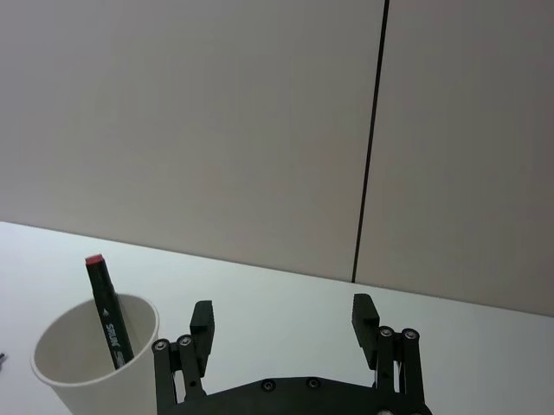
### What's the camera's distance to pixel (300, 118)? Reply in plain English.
Somewhere near 383mm.

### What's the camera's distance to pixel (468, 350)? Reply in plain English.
Somewhere near 380mm.

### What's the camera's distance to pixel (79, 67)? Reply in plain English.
Somewhere near 432mm.

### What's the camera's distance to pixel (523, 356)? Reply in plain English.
Somewhere near 373mm.

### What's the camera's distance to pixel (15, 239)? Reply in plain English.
Somewhere near 579mm.

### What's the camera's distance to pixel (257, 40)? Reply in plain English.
Somewhere near 355mm.

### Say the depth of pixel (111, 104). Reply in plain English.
The depth is 446mm.

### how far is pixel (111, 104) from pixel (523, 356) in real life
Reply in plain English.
About 579mm, straight-line.

